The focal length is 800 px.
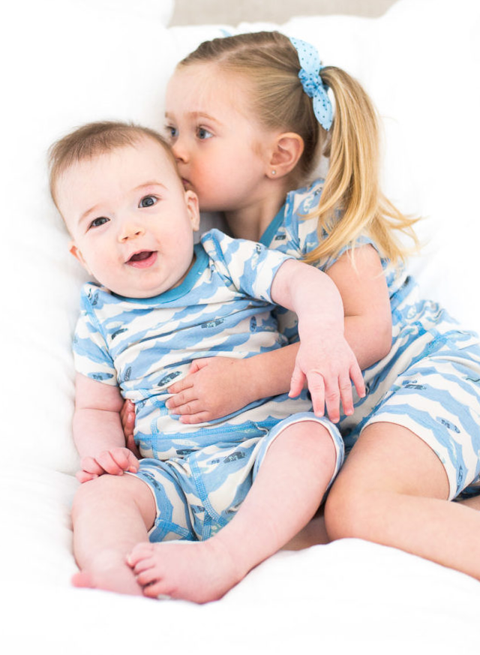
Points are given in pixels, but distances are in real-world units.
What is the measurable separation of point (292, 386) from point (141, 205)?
0.33m

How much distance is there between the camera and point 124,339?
1.06 metres

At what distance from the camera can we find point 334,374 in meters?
0.91

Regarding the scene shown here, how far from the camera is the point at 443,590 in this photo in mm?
680

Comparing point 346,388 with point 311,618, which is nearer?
point 311,618

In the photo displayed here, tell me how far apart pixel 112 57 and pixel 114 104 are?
0.07 metres

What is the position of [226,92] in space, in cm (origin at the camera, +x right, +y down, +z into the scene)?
(-2, -33, 114)

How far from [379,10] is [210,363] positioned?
96cm

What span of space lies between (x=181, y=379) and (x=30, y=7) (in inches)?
23.0

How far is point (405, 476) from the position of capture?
0.88m

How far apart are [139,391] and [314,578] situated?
0.41 m

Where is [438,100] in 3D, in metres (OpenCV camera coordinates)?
(0.30, -0.34, 1.21)

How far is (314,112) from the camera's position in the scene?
1159 mm

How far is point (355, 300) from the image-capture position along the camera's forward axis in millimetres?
1050

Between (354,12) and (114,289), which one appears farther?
(354,12)

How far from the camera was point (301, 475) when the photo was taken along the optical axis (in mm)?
868

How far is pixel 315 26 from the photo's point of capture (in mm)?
1289

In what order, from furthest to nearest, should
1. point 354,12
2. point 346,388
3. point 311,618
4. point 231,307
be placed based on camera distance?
point 354,12 > point 231,307 > point 346,388 > point 311,618

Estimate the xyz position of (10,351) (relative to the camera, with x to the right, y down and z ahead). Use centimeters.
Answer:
(-30, 3, 107)

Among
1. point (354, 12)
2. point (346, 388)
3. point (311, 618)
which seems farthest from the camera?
point (354, 12)

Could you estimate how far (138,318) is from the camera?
107 cm

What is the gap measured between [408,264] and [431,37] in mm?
364

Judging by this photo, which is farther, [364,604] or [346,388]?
[346,388]
